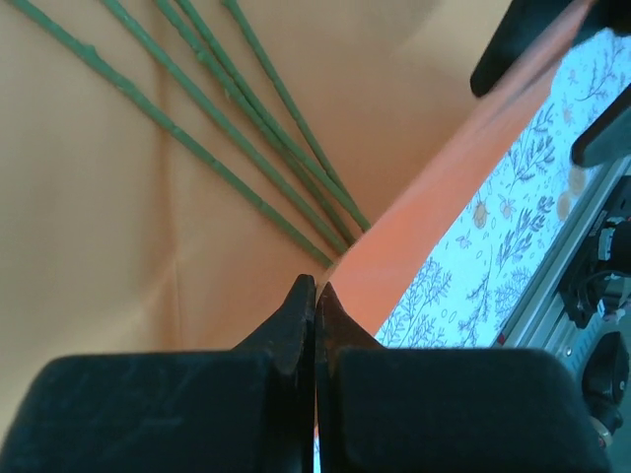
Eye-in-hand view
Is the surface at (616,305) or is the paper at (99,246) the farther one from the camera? the surface at (616,305)
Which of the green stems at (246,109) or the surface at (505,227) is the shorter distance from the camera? the green stems at (246,109)
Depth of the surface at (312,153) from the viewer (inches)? 8.5 in
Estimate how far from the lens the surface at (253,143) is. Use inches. 7.7 in
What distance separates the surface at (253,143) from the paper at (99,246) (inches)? 3.4 in
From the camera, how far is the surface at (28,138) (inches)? 5.7 in
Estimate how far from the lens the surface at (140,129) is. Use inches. 6.5 in
